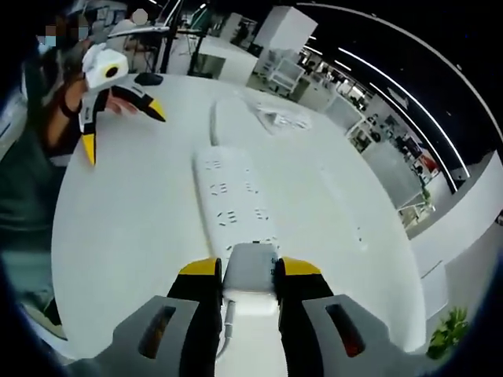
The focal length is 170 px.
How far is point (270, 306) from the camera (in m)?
0.086
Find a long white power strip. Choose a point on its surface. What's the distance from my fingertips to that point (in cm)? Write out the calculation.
Where the fingertips would meet: pixel (264, 256), depth ≈ 12.8 cm
Long white power strip: pixel (236, 215), depth ≈ 21.9 cm
Ahead = object depth - fingertip depth = 21.9 - 12.8 = 9.1 cm
Right of the fingertips ≈ -2.9 cm
Down from the fingertips ≈ -1.9 cm
Distance = √(ahead² + right² + down²) = √(9.1² + (-2.9)² + (-1.9)²) = 9.7 cm
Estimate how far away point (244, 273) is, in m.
0.095
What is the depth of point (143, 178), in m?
0.222
